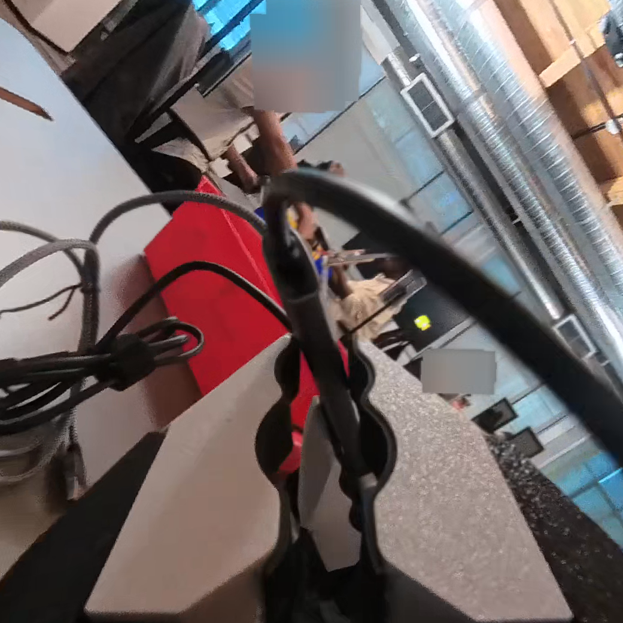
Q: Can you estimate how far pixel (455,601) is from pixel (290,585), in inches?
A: 1.1
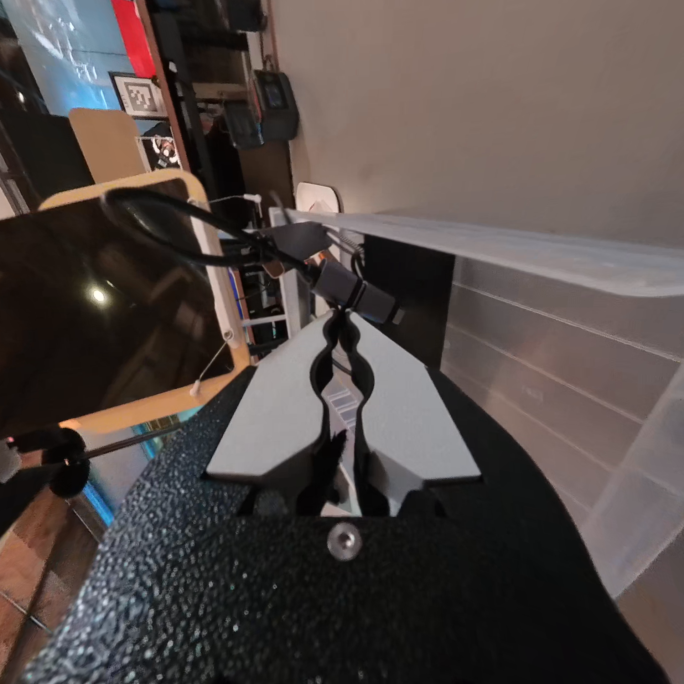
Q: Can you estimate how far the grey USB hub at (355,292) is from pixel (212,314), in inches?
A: 11.8
